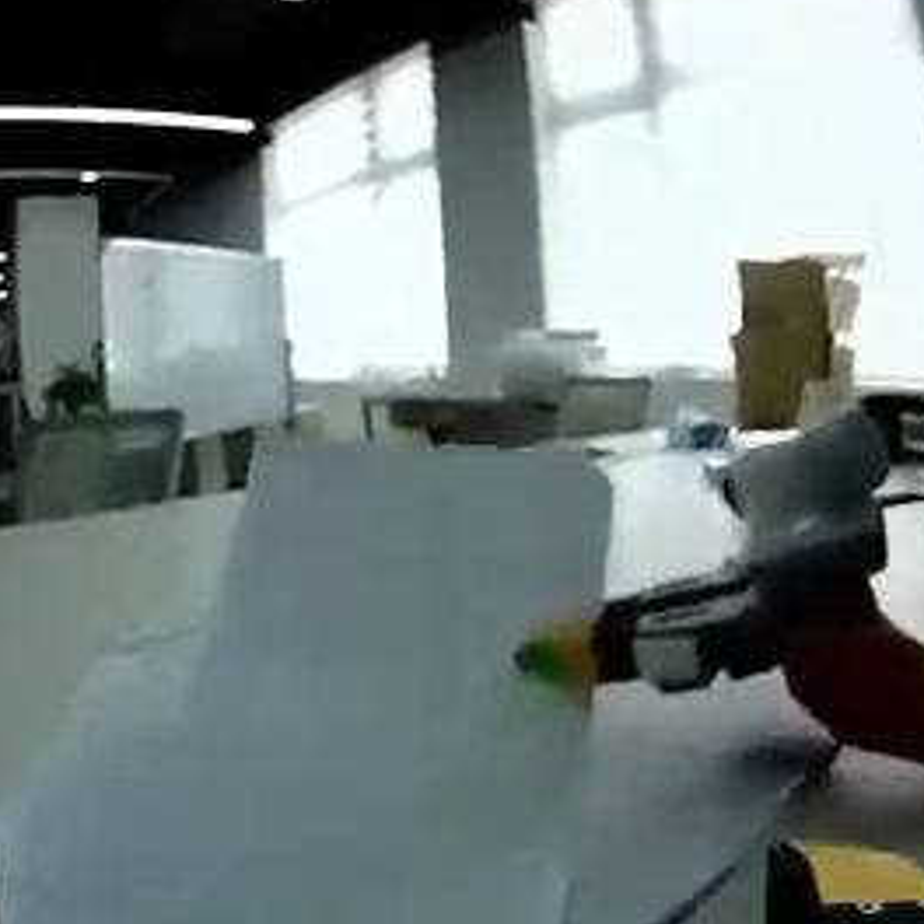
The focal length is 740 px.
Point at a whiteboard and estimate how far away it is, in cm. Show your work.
Pixel: (197, 313)
Edges: (196, 246), (196, 435)
Span in the image = 435 - 246 = 189 px
Actual span ≈ 60.1 cm
Depth = focal length · actual span / span in the image = 740 · 60.1 / 189 = 235.3 cm
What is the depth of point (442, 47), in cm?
317.6
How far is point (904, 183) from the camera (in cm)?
174.9
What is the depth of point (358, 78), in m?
3.760
